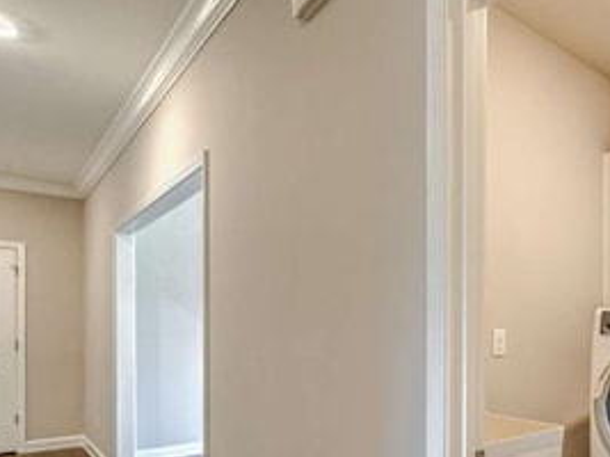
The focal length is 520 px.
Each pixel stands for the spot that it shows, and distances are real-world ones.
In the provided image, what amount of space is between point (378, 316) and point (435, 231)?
315 mm

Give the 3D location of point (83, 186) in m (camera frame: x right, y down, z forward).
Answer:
(-1.93, -0.30, 5.98)

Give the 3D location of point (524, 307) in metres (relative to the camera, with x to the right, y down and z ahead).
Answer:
(1.01, 0.35, 2.22)

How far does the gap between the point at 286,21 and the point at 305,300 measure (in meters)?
0.95

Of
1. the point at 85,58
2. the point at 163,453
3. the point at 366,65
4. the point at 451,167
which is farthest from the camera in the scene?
the point at 163,453

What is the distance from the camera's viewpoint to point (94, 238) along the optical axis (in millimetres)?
5551

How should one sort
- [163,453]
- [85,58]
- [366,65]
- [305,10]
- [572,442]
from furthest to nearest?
[163,453]
[85,58]
[572,442]
[305,10]
[366,65]

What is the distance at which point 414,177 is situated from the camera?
4.03ft

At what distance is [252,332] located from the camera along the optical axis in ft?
6.91

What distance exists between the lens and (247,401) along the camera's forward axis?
82.9 inches

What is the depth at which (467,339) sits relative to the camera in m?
1.05

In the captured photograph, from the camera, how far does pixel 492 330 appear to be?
213 centimetres

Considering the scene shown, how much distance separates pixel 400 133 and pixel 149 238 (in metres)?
4.66

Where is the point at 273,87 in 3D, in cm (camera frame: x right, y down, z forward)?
(-7, -47, 206)

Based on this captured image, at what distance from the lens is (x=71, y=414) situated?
19.3 feet

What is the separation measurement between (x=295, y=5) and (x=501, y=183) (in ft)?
3.50

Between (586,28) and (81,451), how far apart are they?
5633 mm

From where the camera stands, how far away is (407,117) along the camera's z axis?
4.22 feet

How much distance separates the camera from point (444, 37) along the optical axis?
46.3 inches

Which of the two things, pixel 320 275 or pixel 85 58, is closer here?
pixel 320 275

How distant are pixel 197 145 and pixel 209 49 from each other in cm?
43

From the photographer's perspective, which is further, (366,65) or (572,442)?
(572,442)

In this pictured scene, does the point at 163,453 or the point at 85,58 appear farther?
the point at 163,453
